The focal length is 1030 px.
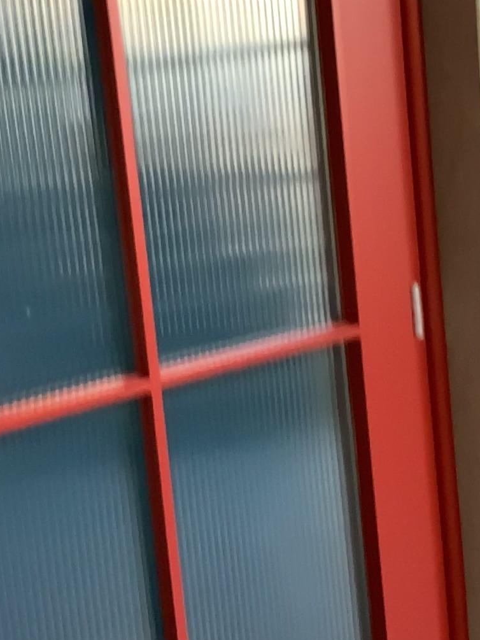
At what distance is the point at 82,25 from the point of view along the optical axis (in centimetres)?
140

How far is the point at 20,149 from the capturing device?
4.59ft

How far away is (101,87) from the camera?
141 centimetres

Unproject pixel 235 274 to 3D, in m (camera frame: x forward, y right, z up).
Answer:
(1.65, -0.01, 0.07)

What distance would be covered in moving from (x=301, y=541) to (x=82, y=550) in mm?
399

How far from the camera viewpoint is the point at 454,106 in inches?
66.8

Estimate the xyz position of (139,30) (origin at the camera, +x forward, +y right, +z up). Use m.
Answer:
(1.46, -0.15, 0.42)

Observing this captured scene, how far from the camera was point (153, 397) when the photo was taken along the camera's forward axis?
4.96 ft

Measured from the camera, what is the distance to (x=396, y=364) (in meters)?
1.78

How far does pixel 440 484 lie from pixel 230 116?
2.60 ft

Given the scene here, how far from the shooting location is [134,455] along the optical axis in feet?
5.11

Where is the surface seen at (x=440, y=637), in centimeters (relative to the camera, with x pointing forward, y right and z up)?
(194, 37, -57)

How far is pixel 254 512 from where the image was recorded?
66.1 inches

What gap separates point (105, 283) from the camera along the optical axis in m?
1.48
